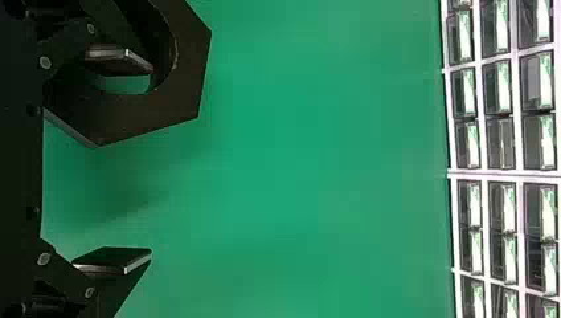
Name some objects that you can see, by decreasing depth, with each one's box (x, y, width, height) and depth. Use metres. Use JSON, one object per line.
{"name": "clear plastic storage bin", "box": [462, 277, 24, 41], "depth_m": 0.454}
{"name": "clear plastic storage bin", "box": [456, 122, 24, 48], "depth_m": 0.435}
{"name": "clear plastic storage bin", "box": [451, 68, 27, 50], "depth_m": 0.427}
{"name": "clear plastic storage bin", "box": [447, 9, 27, 56], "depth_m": 0.418}
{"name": "clear plastic storage bin", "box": [490, 228, 29, 57], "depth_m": 0.414}
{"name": "clear plastic storage bin", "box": [488, 182, 29, 51], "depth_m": 0.407}
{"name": "clear plastic storage bin", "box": [487, 118, 29, 52], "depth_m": 0.402}
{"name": "clear plastic storage bin", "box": [483, 61, 29, 54], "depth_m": 0.394}
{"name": "white metal rack", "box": [441, 0, 120, 318], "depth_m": 0.388}
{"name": "clear plastic storage bin", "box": [480, 0, 31, 58], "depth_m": 0.386}
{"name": "clear plastic storage bin", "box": [523, 114, 34, 57], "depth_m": 0.368}
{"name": "clear plastic storage bin", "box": [520, 52, 34, 59], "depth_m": 0.363}
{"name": "clear plastic storage bin", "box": [519, 0, 34, 49], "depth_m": 0.355}

